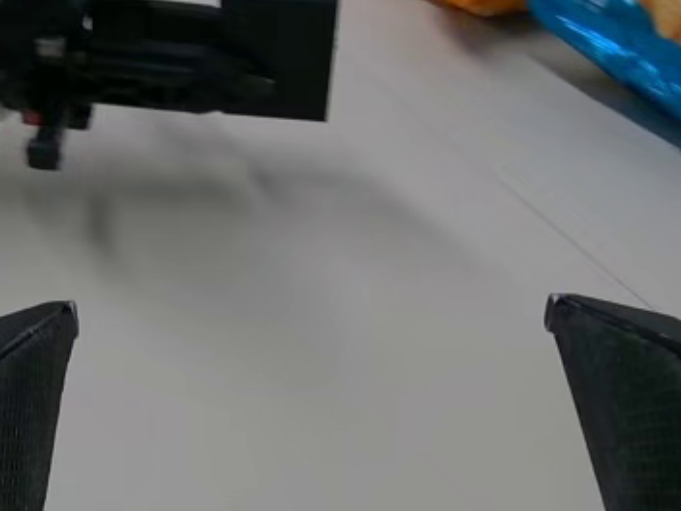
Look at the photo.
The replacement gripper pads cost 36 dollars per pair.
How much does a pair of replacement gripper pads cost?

A pair costs 36 dollars.

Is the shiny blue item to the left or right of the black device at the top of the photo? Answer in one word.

Right

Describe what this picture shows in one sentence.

Two dark gripper fingers are open over a pale surface, with part of another dark device at the upper left and shiny blue and orange items at the upper right.

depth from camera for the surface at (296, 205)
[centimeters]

33.5 centimeters

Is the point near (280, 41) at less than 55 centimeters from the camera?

Yes

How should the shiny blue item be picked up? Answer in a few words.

Gently, without squeezing hard

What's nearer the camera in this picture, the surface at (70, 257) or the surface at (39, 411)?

The surface at (39, 411)

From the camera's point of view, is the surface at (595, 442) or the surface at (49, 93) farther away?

The surface at (49, 93)

